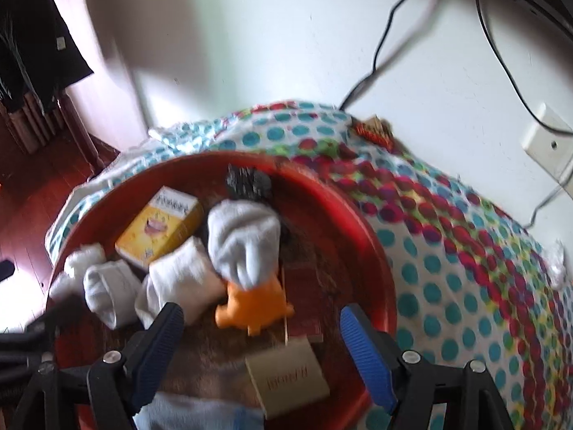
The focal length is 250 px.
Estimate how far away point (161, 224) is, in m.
0.233
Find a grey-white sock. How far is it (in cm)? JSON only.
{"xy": [245, 236], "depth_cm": 14.3}
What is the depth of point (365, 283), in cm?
21.4
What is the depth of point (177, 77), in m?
0.545
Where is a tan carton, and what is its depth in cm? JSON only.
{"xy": [286, 380], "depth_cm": 14.2}
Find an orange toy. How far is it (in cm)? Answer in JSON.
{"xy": [253, 302], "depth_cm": 16.4}
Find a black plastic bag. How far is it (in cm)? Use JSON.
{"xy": [245, 184], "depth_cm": 25.0}
